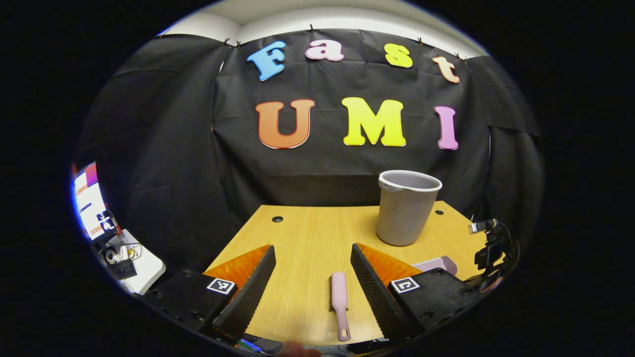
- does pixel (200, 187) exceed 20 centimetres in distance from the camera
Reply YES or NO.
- YES
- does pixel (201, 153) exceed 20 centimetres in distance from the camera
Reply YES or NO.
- YES
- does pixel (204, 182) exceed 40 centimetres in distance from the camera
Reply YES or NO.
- YES
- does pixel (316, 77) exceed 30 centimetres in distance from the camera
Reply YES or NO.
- YES
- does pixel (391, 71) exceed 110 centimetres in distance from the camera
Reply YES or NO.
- NO
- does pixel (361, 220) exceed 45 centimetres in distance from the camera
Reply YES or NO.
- YES
